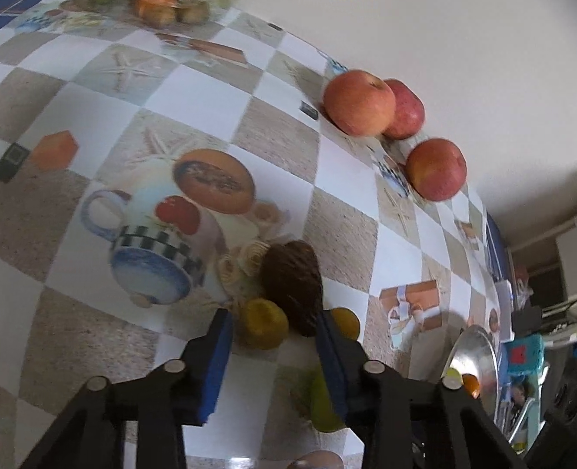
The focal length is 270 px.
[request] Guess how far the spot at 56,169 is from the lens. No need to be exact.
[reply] 103 millimeters.
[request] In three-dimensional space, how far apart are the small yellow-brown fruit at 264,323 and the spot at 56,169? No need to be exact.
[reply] 143 millimeters.
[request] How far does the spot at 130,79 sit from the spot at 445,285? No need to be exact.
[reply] 343 millimeters.
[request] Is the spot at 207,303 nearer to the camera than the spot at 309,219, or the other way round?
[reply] The spot at 207,303.
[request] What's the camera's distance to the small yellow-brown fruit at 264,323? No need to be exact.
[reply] 124 millimeters.
